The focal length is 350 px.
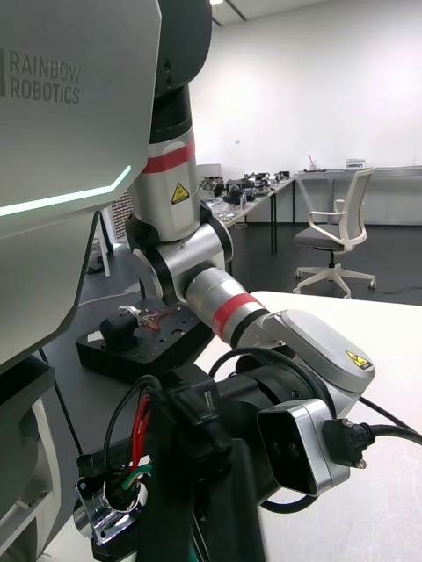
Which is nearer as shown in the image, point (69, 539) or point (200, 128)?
point (69, 539)

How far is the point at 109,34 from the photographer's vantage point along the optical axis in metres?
0.170

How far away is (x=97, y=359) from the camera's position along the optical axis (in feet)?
6.286

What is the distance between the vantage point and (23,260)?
19.0 centimetres

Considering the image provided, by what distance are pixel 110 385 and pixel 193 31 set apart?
1.808 meters

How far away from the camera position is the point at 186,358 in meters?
2.037

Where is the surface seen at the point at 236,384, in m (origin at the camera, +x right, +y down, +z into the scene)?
(0.023, 0.076, 0.256)

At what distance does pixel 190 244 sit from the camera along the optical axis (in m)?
0.434

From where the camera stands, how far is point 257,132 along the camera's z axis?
458.7 cm

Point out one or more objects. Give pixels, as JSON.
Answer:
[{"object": "red wire", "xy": [142, 428]}]

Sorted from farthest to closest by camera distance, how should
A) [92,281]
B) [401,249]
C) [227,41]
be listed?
[227,41]
[401,249]
[92,281]

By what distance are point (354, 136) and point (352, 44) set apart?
3.203ft

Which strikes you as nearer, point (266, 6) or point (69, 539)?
point (69, 539)

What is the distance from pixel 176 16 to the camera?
0.286m

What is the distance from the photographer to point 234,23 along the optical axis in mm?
4270

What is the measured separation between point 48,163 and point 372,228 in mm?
4893

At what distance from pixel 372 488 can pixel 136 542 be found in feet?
1.414

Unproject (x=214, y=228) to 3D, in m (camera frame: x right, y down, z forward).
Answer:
(0.010, -0.069, 0.446)
